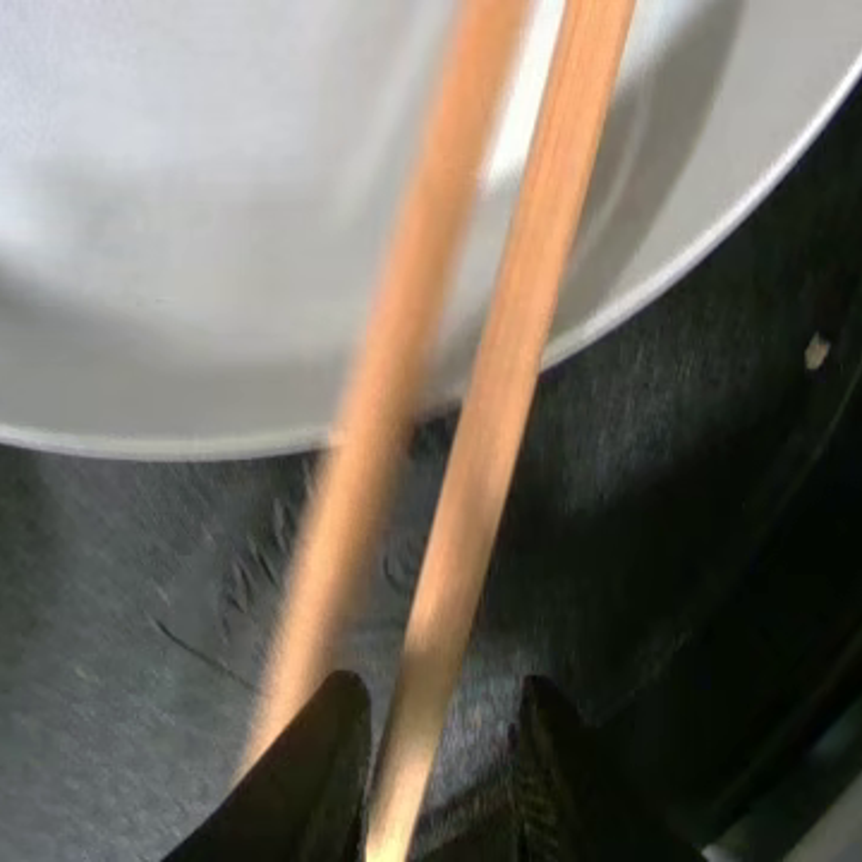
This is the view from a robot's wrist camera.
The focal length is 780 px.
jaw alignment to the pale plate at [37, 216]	0.06 meters to the left, then 0.05 meters up
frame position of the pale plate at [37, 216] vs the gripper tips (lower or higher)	higher
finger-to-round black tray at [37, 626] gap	0.07 meters
